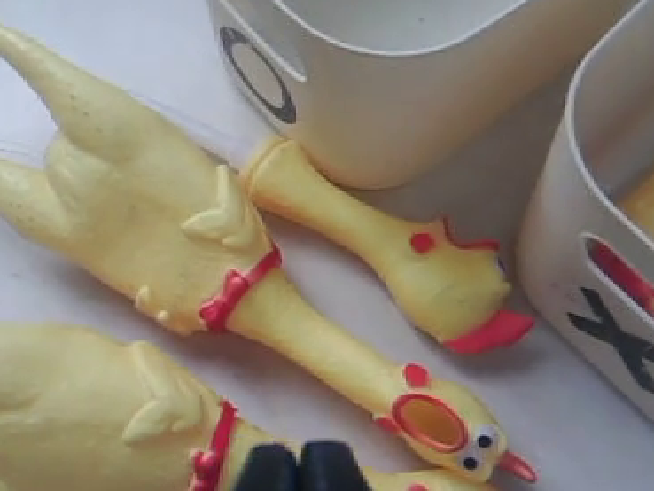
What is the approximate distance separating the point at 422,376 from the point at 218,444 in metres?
0.098

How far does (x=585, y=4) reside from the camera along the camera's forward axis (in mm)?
409

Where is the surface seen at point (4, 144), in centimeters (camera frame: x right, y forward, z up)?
(-18.5, 49.8, 5.8)

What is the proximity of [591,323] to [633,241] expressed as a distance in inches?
3.48

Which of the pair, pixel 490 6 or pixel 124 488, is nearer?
pixel 124 488

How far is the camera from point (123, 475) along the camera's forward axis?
36.9cm

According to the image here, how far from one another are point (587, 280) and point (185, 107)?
0.252m

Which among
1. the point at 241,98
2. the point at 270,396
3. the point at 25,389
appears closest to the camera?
the point at 25,389

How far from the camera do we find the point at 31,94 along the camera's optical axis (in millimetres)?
512

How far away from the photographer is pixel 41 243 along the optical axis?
1.420ft

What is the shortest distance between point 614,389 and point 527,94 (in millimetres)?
164

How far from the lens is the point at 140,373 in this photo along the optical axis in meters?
0.376

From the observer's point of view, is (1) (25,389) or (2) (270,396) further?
(2) (270,396)

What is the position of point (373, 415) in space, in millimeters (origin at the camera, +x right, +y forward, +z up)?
(22, 408, -80)

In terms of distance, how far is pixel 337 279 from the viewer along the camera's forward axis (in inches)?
18.25

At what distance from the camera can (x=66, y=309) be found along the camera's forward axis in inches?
17.99

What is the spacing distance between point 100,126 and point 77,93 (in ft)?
0.061

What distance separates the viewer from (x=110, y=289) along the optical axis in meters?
0.461

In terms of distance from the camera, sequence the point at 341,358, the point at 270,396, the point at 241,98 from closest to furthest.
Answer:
the point at 341,358 → the point at 270,396 → the point at 241,98

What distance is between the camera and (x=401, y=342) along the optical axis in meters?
0.449

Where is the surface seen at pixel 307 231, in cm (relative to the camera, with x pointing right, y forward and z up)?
(-1.1, 47.5, 0.8)

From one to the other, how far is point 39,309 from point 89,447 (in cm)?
11.9

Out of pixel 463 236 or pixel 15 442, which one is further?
pixel 463 236
